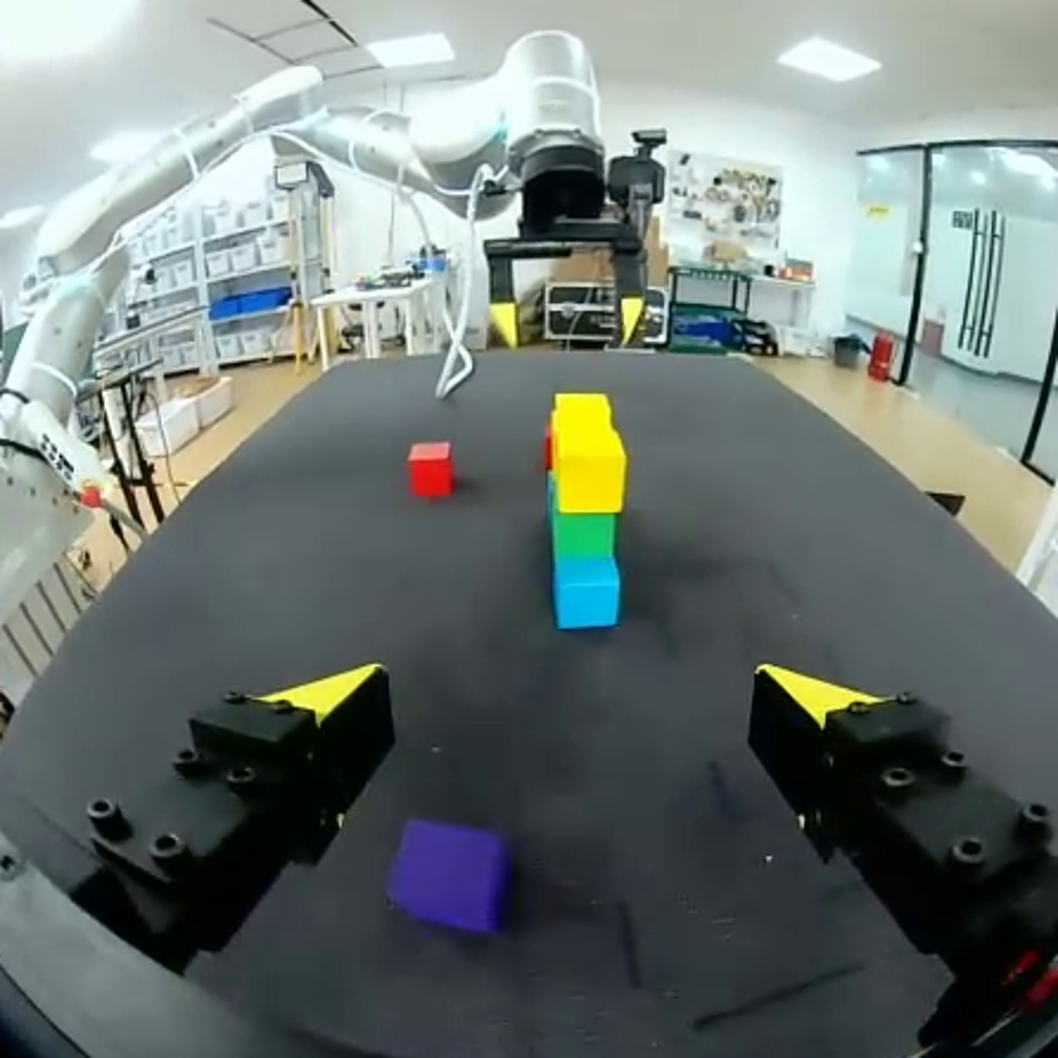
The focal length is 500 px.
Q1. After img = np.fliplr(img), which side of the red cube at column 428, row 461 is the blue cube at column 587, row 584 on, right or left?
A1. Left.

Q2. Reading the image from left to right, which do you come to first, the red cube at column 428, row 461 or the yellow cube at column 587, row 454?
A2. The red cube.

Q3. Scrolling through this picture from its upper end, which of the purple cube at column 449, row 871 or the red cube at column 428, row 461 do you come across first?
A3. The red cube.

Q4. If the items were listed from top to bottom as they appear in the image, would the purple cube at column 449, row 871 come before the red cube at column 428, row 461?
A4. No.

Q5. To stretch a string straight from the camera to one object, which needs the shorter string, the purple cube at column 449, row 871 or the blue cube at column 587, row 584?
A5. The purple cube.

